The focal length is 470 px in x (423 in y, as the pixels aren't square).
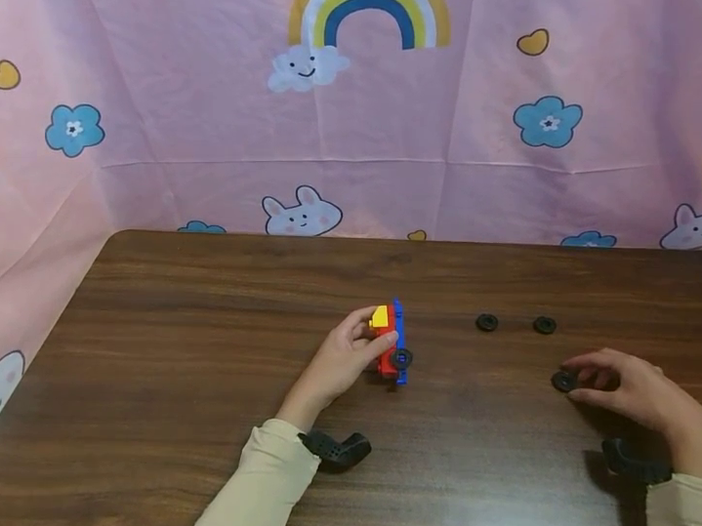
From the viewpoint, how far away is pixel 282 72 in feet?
1.877

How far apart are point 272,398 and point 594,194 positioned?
0.542 meters

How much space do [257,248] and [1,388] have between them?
38.0cm

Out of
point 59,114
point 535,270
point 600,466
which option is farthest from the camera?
point 535,270

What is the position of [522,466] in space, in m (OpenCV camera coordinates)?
(0.189, 0.246, 0.535)

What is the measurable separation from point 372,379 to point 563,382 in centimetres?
23.7

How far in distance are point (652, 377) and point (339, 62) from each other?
53.3 cm

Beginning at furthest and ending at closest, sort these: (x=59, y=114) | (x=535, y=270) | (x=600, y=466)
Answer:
1. (x=535, y=270)
2. (x=59, y=114)
3. (x=600, y=466)

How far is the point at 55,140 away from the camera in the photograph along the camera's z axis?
593mm

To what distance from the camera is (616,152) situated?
2.040ft

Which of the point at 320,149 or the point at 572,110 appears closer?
the point at 572,110

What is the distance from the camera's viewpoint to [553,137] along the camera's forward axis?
1.978 ft

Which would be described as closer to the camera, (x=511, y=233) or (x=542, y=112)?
(x=542, y=112)

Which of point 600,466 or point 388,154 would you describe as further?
point 388,154

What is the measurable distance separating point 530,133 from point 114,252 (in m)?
0.660

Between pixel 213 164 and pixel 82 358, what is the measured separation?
0.340m

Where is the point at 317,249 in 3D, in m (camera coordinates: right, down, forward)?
(-0.055, -0.025, 0.762)

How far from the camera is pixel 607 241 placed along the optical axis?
0.750 metres

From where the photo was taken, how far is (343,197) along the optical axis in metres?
0.722

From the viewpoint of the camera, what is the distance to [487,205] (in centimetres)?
71.0

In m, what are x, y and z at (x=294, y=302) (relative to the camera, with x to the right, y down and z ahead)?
(-0.081, 0.061, 0.678)

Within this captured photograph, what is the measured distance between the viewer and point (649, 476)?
1.554 ft

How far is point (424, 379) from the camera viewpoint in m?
0.598
